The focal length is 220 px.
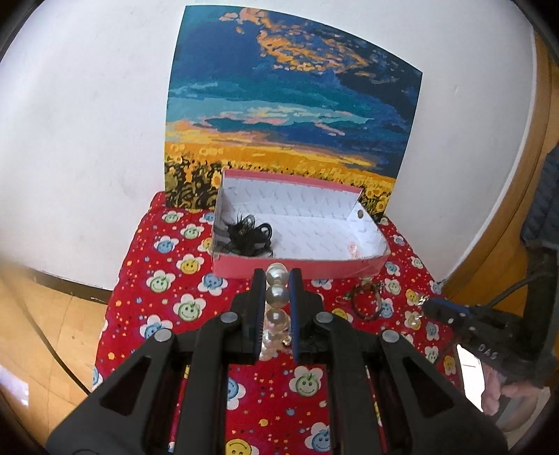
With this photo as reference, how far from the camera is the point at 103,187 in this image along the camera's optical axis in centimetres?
37.8

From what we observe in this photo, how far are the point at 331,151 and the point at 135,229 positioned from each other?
1.602 ft

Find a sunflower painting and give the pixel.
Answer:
[286, 115]

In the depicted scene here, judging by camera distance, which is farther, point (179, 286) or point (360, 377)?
point (179, 286)

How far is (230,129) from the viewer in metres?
0.330

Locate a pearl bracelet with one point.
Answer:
(277, 294)

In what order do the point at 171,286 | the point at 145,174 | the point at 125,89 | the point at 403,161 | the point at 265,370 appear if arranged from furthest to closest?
1. the point at 403,161
2. the point at 145,174
3. the point at 125,89
4. the point at 171,286
5. the point at 265,370

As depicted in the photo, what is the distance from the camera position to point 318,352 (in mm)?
61

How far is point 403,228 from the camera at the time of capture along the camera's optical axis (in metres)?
0.604

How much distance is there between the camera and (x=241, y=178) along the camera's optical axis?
1.195 ft

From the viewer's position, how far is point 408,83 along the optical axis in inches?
12.40

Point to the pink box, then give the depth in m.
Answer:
(339, 269), 0.298 m

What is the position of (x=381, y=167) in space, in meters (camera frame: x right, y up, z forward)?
(0.228, 0.123, 0.414)

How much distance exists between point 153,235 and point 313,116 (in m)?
0.340

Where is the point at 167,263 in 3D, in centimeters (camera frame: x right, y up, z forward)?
(-15.7, -5.7, 27.8)

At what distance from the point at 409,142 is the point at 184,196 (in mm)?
528

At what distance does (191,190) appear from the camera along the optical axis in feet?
1.228

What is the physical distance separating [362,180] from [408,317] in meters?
0.286

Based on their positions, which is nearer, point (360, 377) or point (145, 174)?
point (360, 377)

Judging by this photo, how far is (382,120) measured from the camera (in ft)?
1.173
